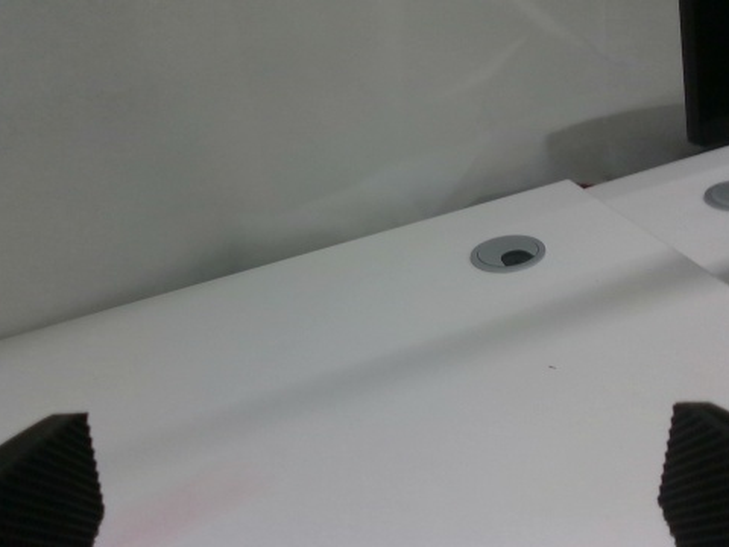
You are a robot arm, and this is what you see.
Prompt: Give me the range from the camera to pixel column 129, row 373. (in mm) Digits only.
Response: 502

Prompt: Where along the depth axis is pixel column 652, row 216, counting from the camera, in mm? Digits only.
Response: 589

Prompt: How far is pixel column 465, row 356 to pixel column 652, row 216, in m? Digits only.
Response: 0.248

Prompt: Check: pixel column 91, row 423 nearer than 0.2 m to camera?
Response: no

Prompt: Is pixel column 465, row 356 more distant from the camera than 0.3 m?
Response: yes

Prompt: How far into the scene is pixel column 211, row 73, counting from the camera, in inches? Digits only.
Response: 21.6

